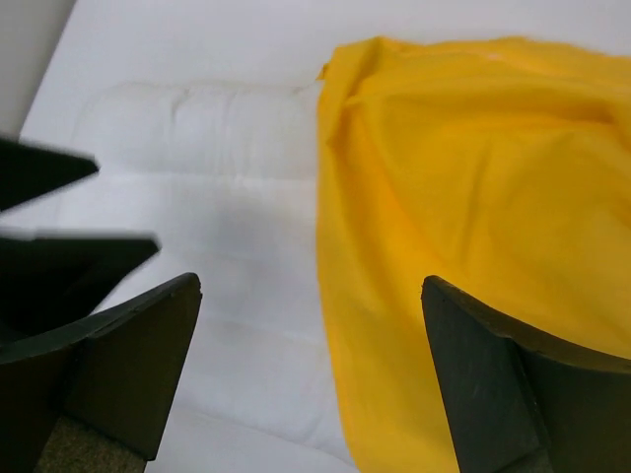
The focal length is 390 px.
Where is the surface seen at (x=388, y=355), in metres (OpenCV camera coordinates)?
(0.046, 0.086, 0.274)

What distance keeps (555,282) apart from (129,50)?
0.591 m

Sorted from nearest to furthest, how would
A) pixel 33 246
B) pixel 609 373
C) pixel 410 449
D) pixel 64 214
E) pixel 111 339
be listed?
1. pixel 609 373
2. pixel 111 339
3. pixel 33 246
4. pixel 410 449
5. pixel 64 214

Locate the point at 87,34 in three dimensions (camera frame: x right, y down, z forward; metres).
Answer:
(-0.357, -0.299, 0.575)

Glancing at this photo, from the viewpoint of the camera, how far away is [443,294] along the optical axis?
12.4 centimetres

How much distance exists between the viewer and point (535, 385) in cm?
6.9

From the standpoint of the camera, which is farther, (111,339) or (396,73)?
(396,73)

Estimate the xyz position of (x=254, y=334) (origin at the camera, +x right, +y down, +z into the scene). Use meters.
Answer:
(-0.059, 0.085, 0.328)

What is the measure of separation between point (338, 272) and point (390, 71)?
168 mm

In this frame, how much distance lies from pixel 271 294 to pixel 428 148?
0.171 metres

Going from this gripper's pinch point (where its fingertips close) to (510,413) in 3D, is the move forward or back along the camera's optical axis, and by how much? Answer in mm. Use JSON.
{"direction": "back", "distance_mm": 71}

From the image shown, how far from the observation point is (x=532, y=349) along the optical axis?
0.077 m

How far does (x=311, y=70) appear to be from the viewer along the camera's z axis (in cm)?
43.9

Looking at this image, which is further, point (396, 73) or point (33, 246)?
point (396, 73)

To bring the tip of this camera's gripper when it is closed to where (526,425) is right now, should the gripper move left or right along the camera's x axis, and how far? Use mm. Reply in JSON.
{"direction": "right", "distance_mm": 44}

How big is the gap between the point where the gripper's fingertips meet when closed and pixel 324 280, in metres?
0.156

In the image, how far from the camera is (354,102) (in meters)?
0.309

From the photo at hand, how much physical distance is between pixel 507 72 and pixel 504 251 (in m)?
0.128

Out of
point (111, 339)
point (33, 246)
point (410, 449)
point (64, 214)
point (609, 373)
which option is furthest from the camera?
point (64, 214)

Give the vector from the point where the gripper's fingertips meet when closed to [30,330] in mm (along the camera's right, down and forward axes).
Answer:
(-139, 29, 39)

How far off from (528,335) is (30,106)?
30.11 inches

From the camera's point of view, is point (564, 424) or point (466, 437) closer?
point (564, 424)

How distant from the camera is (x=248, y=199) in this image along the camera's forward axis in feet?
1.147

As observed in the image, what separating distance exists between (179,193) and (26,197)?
0.500 ft

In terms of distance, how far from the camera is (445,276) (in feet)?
0.877

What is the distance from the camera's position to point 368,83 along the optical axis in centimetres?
31.6

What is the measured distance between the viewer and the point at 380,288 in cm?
28.0
